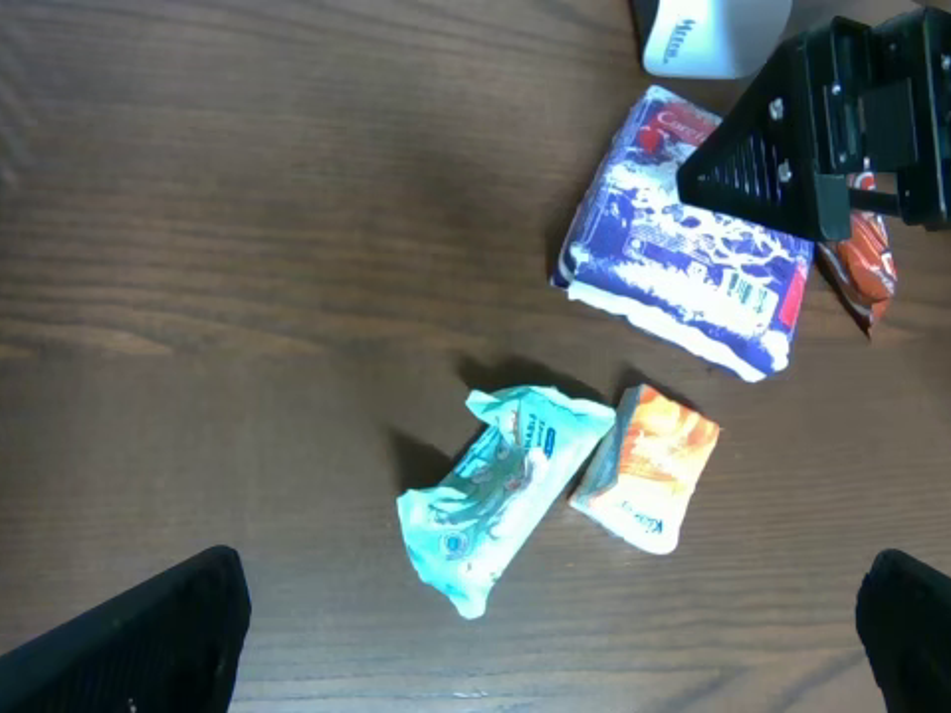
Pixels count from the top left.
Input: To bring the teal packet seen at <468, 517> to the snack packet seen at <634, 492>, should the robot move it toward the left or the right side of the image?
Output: right
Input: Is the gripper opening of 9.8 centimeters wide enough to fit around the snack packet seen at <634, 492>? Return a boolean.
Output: true
